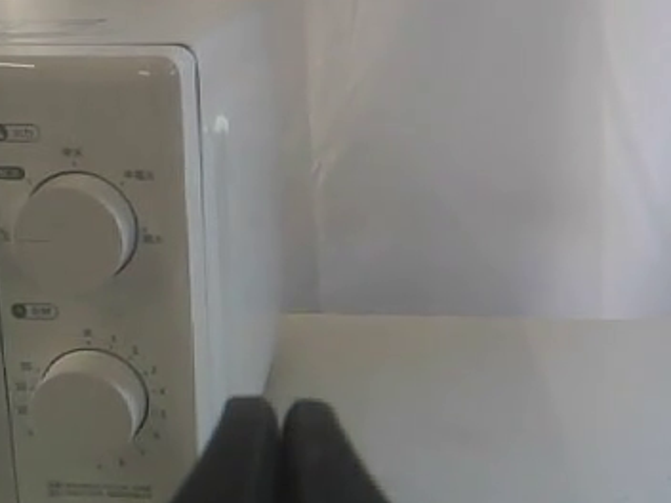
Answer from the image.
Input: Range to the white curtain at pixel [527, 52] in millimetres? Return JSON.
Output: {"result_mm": 627}
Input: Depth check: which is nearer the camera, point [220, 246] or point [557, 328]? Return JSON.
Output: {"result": "point [220, 246]"}
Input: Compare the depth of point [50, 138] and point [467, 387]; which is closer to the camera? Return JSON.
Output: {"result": "point [50, 138]"}
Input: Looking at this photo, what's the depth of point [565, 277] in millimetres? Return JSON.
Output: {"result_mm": 679}
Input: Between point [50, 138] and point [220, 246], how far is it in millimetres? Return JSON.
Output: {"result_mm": 98}
